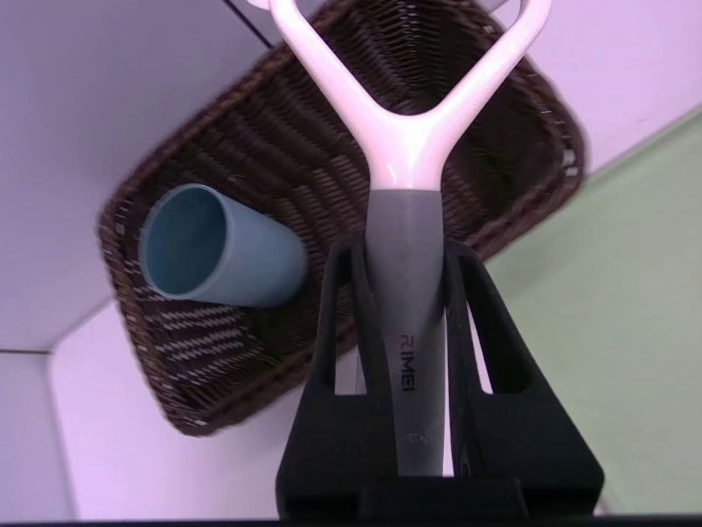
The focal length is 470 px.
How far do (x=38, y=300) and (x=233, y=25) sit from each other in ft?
1.059

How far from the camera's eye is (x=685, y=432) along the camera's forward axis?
263 mm

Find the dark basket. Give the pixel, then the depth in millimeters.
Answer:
(254,132), 353 millimeters

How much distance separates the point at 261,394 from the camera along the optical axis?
0.281m

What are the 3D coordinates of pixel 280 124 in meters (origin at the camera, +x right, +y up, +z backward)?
(-0.052, 0.104, -0.355)

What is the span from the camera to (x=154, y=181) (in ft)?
1.150

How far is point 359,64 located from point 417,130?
0.257 meters

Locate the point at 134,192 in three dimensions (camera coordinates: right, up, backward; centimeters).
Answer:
(-15.7, 5.2, -34.9)

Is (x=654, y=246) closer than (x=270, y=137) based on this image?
Yes

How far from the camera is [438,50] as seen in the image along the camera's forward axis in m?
0.320

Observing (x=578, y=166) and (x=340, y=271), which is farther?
(x=578, y=166)

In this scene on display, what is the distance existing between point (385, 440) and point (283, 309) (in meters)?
0.327

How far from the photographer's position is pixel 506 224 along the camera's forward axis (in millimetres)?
241

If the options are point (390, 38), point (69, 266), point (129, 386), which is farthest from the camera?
point (129, 386)

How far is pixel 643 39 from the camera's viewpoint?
1.061ft

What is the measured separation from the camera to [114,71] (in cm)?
29.9

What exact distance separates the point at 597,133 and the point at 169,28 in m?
0.290

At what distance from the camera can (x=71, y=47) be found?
10.91 inches
